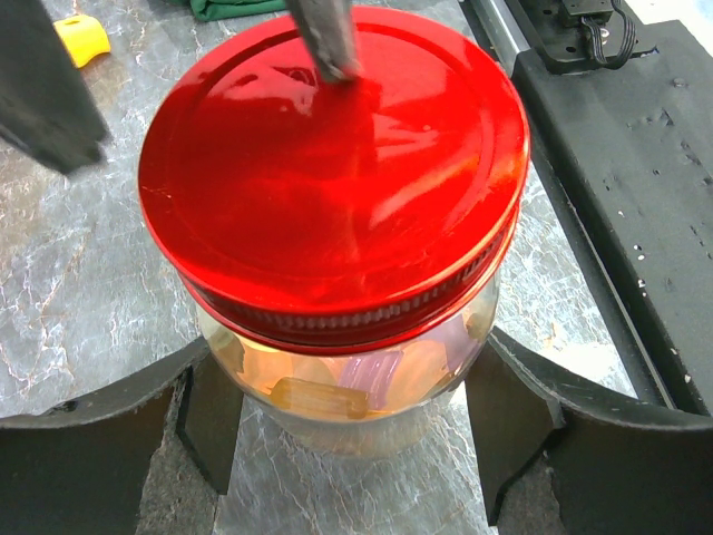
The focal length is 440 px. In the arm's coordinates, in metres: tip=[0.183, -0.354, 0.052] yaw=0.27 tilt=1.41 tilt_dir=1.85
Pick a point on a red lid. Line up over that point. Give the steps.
Red lid: at (332, 217)
Spot straight below the gripper: (358, 323)
Error right in the image ≈ 0.005 m (measured parallel to the ground, though from here the point appears left of the landing spot)
Error up in the image ≈ -0.022 m (measured parallel to the ground, though from here the point appears above the landing spot)
Image right, in the arm's axes = (cos(yaw), sin(yaw)) = (cos(0.27), sin(0.27)) = (0.964, 0.267)
Image up, in the arm's axes = (-sin(yaw), cos(yaw)) = (-0.267, 0.964)
Move = error right × image right + error up × image up = 0.005 × (0.964, 0.267) + (-0.022) × (-0.267, 0.964) = (0.011, -0.020) m
Goal = tip + move = (0.183, -0.354) + (0.011, -0.020) = (0.194, -0.374) m
Length of the move = √(0.011² + (-0.020)²) = 0.023 m
Lined up before moving (within 0.02 m)? 0.023 ≥ 0.02, so no
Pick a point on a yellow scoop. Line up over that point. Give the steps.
Yellow scoop: at (85, 39)
Spot straight below the gripper: (358, 323)
Error right in the image ≈ -0.177 m
Error up in the image ≈ 0.209 m
Image right, in the arm's axes = (cos(yaw), sin(yaw)) = (cos(0.27), sin(0.27)) = (0.964, 0.267)
Image up, in the arm's axes = (-sin(yaw), cos(yaw)) = (-0.267, 0.964)
Move = error right × image right + error up × image up = -0.177 × (0.964, 0.267) + 0.209 × (-0.267, 0.964) = (-0.226, 0.154) m
Goal = tip + move = (0.183, -0.354) + (-0.226, 0.154) = (-0.043, -0.200) m
Length of the move = √((-0.226)² + 0.154²) = 0.273 m
Lined up before moving (within 0.02 m)? 0.273 ≥ 0.02, so no
